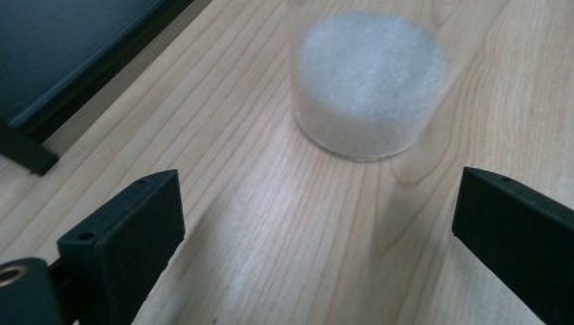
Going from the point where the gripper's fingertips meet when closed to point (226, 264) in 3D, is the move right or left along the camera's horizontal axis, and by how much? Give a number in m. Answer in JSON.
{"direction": "left", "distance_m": 0.027}

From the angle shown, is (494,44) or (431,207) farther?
(494,44)

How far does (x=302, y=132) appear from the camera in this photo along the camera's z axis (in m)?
0.108

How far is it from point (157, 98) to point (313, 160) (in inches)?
2.70

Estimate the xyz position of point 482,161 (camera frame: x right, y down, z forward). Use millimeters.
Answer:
(67, 0, 100)

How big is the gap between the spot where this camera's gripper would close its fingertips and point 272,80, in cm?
4.4

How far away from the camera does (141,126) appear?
0.112 meters

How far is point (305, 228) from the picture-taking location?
3.61 inches

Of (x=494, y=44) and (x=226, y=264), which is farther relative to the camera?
(x=494, y=44)

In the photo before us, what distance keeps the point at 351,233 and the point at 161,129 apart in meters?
0.079

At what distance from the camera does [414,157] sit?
102 mm

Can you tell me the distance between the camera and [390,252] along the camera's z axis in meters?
0.087

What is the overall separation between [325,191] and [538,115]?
86 mm

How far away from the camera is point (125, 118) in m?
0.114

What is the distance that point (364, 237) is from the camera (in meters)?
0.090

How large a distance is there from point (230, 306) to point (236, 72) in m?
0.089

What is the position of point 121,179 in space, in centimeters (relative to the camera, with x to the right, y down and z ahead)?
(-5.6, 0.6, 9.9)

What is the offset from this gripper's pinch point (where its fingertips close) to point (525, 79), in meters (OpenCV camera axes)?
(0.087, -0.041, 0.004)

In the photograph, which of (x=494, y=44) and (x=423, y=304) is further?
(x=494, y=44)

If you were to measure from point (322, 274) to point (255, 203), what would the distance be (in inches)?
1.19

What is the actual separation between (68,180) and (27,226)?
18 mm

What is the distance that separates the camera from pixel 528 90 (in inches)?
4.54

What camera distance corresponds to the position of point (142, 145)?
0.355ft

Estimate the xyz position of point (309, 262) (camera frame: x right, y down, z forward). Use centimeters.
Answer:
(0.7, 2.9, 8.7)

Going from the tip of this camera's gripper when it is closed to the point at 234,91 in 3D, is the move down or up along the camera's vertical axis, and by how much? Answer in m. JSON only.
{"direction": "up", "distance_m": 0.036}
